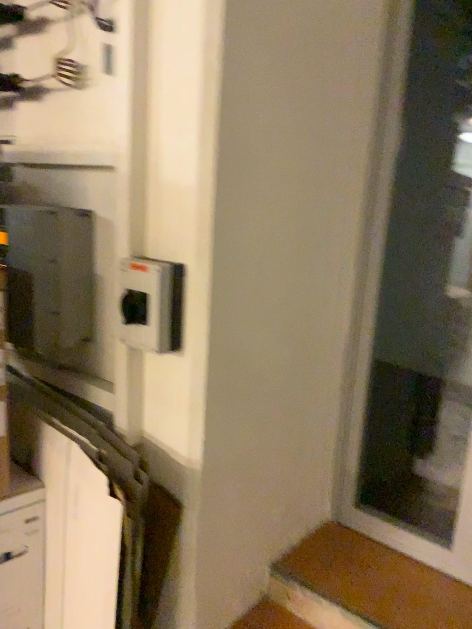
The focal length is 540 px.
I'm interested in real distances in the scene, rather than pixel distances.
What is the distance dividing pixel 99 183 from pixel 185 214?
1.28 feet

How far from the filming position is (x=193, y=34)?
4.40ft

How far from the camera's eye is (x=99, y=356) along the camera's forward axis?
5.69 ft

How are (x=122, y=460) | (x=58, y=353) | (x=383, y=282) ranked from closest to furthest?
(x=122, y=460), (x=58, y=353), (x=383, y=282)

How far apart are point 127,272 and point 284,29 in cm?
79

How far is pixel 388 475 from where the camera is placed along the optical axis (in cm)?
247

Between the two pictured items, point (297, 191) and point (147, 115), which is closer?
point (147, 115)

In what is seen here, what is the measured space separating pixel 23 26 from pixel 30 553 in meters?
1.62

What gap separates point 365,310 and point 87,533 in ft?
3.91

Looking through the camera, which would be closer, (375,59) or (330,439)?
(375,59)

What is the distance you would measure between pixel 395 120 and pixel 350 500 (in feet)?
4.83

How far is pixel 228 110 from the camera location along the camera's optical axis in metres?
1.32

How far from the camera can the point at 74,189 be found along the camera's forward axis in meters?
1.73

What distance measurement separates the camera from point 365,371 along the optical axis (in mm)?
2064

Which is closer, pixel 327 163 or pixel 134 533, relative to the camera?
pixel 134 533

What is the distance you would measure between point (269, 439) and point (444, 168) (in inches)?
116

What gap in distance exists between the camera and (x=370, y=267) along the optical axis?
196cm

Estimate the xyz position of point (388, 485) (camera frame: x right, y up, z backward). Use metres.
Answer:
(0.70, -0.78, -2.47)

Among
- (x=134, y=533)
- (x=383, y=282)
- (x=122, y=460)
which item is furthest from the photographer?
(x=383, y=282)

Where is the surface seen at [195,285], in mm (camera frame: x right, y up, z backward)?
(-107, 78, -1432)

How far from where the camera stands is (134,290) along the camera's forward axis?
62.0 inches

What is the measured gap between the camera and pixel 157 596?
5.32 feet

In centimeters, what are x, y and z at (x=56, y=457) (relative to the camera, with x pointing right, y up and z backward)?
(-51, -41, -154)
